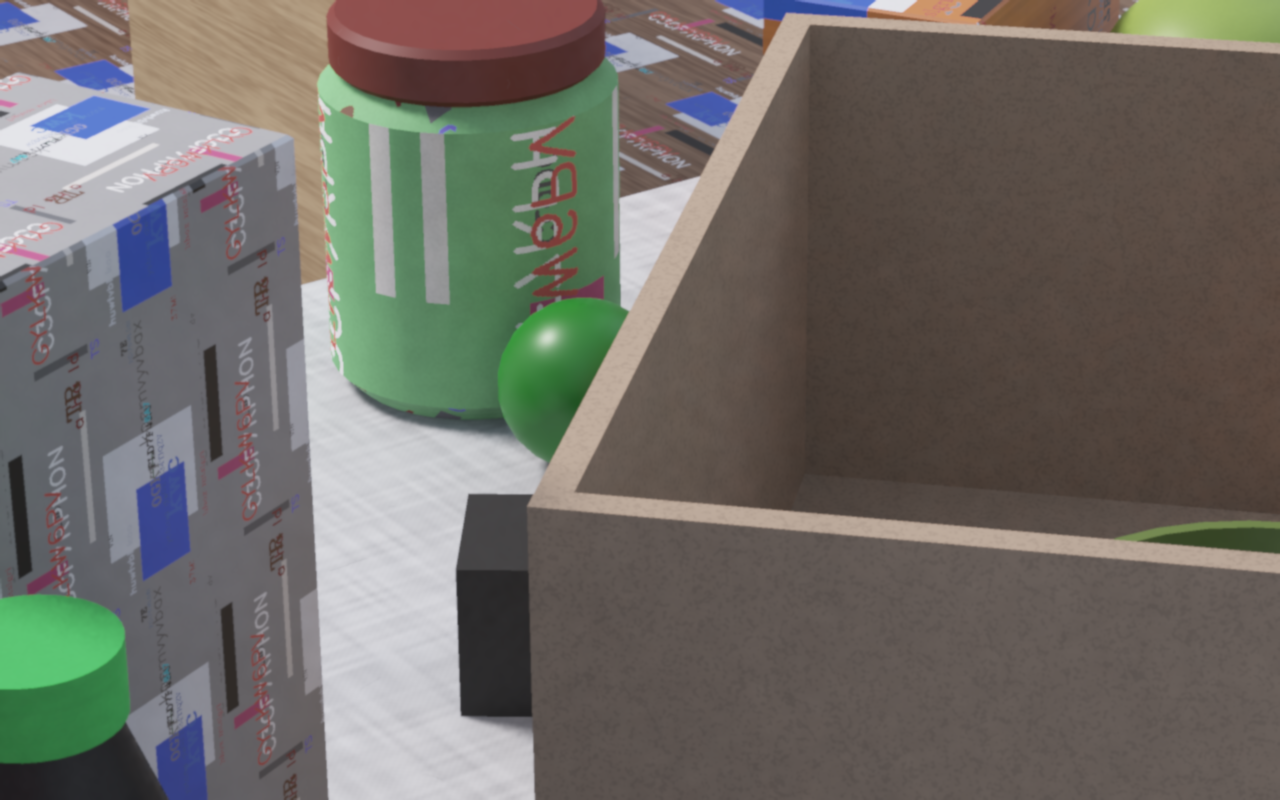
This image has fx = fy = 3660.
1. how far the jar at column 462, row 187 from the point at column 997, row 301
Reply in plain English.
distance from the jar at column 462, row 187 to the point at column 997, row 301 is roughly 136 millimetres
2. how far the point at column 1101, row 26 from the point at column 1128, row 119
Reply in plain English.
distance from the point at column 1101, row 26 to the point at column 1128, row 119 is roughly 227 millimetres
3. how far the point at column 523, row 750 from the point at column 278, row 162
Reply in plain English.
distance from the point at column 523, row 750 to the point at column 278, row 162 is roughly 196 millimetres
